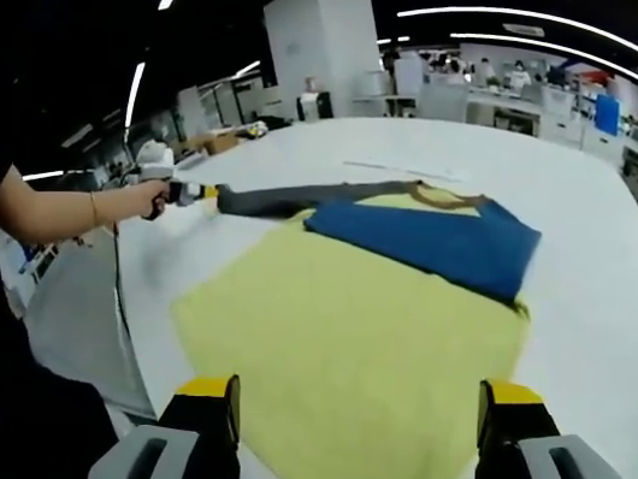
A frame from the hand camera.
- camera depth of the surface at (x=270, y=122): 146.3 cm
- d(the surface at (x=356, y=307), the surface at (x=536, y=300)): 18.9 cm
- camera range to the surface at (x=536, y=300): 18.2 cm
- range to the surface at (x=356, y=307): 24.1 cm
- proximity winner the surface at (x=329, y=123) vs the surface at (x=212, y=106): the surface at (x=329, y=123)
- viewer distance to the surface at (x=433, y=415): 13.6 cm
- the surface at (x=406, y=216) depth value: 34.3 cm
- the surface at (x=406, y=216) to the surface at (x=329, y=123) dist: 104.4 cm
